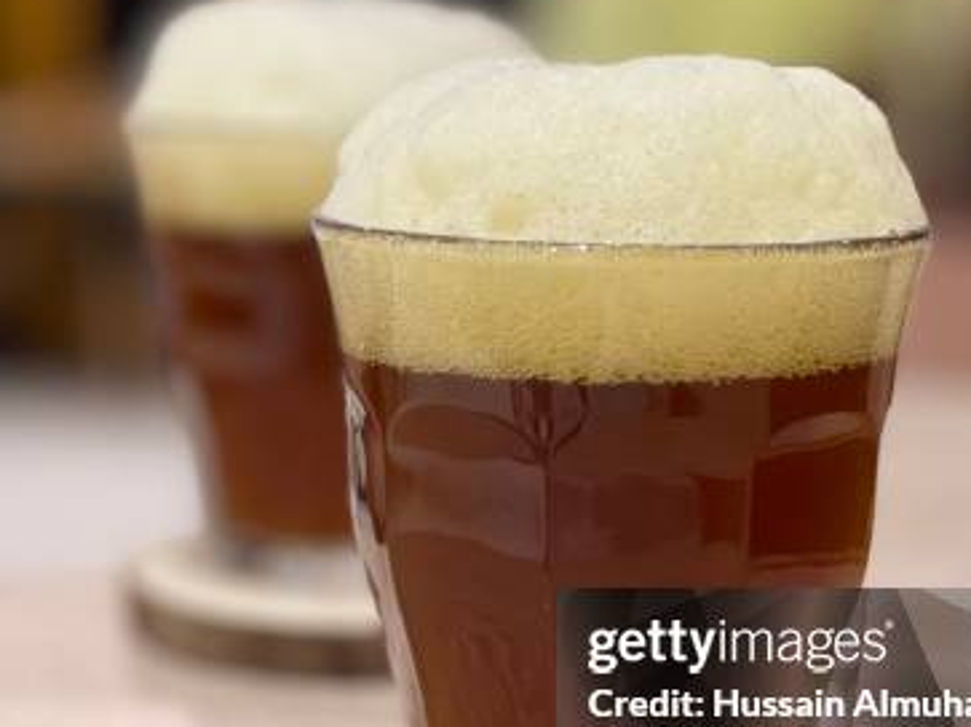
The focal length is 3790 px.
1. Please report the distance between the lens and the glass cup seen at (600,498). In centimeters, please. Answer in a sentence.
Along the camera's viewing axis, the glass cup seen at (600,498) is 54 centimetres out.
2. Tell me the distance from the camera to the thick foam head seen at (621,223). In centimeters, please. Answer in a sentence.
The estimated depth of the thick foam head seen at (621,223) from the camera is 52 centimetres.
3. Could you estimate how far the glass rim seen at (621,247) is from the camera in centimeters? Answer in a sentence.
Relative to the camera, the glass rim seen at (621,247) sits at a depth of 52 centimetres.
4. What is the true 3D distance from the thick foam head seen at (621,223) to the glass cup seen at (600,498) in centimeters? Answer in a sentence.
The Euclidean distance from the thick foam head seen at (621,223) to the glass cup seen at (600,498) measures 4 centimetres.
